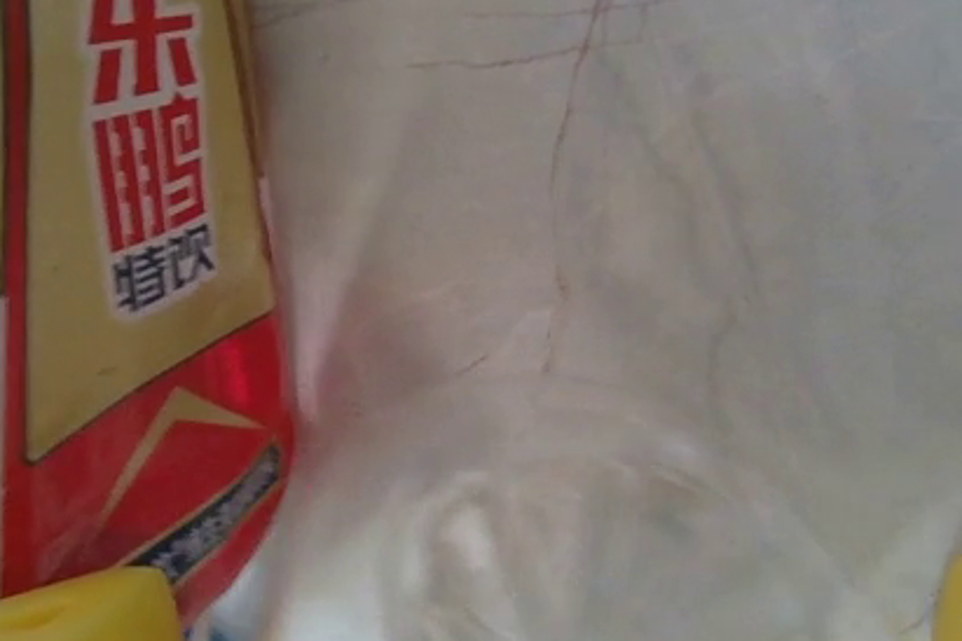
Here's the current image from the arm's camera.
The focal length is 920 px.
How deep is the red-and-gold label at pixel (83,167) relative to the fingertips, in the gripper's pointing direction, in inches? Use a full sentence.
Answer:
Looking down the gripper's axis, the fingertips are behind the red-and-gold label at pixel (83,167) by 0.5 in.
Say the move that gets the fingers lined up with the red-and-gold label at pixel (83,167). (in inches) Use a full sentence.
Answer:
To line the gripper up with the red-and-gold label at pixel (83,167), it should move 1.7 in left and 1.7 in up.
